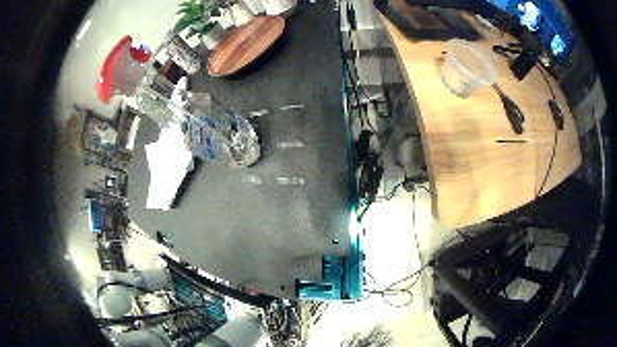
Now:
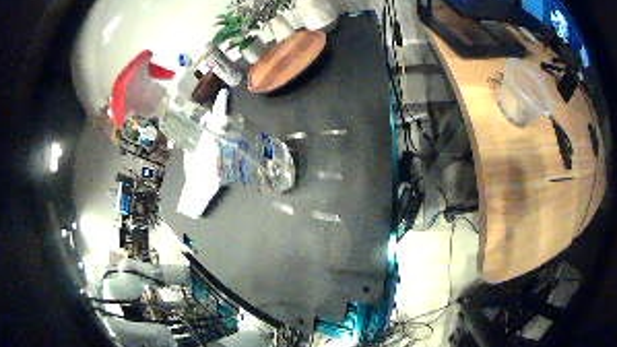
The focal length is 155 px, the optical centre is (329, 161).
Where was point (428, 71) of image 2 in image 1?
[382, 54]
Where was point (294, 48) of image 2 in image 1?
[253, 32]
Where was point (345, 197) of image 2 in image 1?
[307, 164]
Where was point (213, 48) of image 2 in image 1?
[174, 36]
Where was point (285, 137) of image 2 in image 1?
[248, 114]
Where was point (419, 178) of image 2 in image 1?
[378, 154]
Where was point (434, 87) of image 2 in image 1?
[388, 70]
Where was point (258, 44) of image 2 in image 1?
[218, 30]
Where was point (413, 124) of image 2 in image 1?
[370, 105]
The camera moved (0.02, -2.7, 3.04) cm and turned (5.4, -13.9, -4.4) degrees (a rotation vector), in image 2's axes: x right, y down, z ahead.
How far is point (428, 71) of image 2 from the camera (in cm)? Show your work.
Same point in image 1: (382, 54)
Lens distortion: too large to triangulate
Depth by eye ~ 64.3 cm
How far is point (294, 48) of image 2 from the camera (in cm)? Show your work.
Same point in image 1: (253, 32)
Lens distortion: too large to triangulate
Depth by eye ~ 37.4 cm
